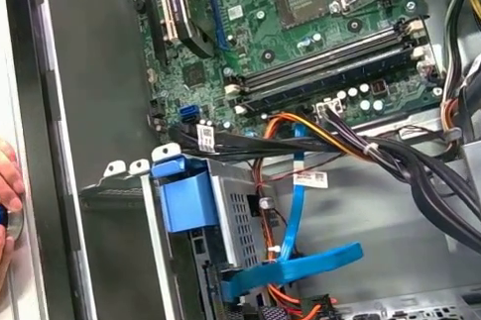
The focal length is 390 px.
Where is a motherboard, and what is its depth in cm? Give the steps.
Location: (263, 24)
Endpoints: (144, 39), (423, 13)
Span in the image = sqrt((423 - 144)^2 + (39 - 13)^2) = 280 px
True span ≈ 25.4 cm
Distance from the camera = focal length * true span / span in the image = 390 * 25.4 / 280 = 35.4 cm
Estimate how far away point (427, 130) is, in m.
0.303
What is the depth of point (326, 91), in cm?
32.1
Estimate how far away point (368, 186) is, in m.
0.329
